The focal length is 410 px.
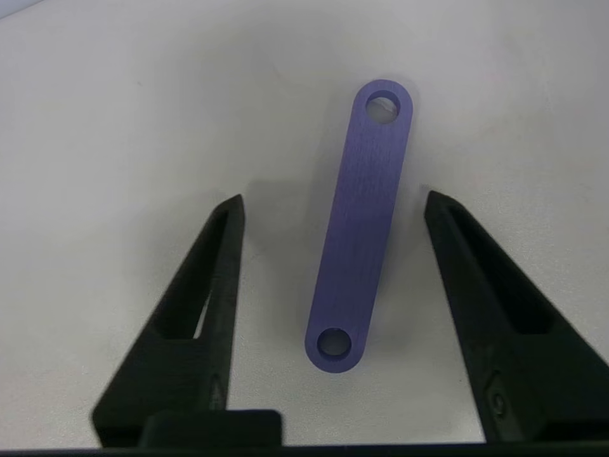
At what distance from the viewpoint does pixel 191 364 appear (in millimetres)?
72

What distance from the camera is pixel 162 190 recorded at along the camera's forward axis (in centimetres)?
13.1

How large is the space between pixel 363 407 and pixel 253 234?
64 mm

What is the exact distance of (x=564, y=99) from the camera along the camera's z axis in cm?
12.5

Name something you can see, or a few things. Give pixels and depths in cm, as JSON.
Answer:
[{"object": "purple strip", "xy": [361, 222], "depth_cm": 12.1}]

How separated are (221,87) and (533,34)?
0.327ft

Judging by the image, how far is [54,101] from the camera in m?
0.134

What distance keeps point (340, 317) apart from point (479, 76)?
3.39 inches

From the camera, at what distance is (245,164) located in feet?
0.426

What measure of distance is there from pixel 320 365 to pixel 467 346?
0.152ft

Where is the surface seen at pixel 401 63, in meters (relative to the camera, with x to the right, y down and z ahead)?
(0.030, -0.052, 0.128)

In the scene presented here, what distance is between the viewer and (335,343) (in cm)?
12.6

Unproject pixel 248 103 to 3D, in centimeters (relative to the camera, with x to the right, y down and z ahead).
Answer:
(-1.8, -4.0, 13.0)

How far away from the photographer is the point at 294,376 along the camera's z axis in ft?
0.420

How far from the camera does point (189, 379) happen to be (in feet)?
0.226
